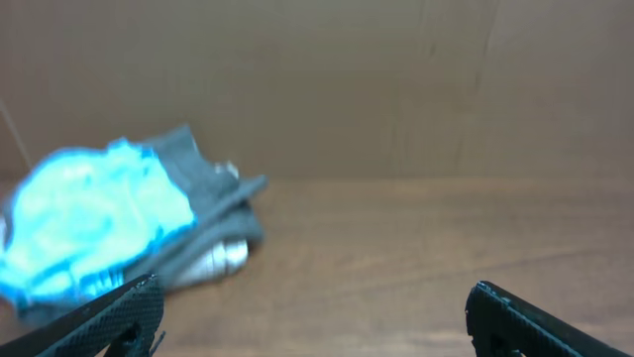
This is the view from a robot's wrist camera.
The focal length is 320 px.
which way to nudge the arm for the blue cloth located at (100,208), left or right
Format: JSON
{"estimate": "left"}
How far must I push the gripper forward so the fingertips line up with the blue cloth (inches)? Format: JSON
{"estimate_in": 8.7}
